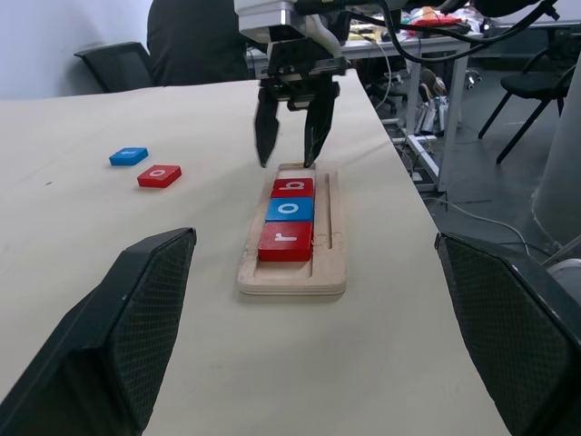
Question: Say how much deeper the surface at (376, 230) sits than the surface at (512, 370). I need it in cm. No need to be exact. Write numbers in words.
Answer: Sixteen centimetres.

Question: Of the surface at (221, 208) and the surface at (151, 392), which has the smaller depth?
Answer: The surface at (151, 392).

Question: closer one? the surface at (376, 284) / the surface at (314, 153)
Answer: The surface at (376, 284).

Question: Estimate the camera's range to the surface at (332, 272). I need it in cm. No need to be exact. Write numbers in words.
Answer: Nineteen centimetres.

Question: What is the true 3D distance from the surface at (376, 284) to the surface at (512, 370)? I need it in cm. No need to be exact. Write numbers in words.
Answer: Twelve centimetres.

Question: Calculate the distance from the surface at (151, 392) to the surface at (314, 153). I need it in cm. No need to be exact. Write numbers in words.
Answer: Twenty-five centimetres.

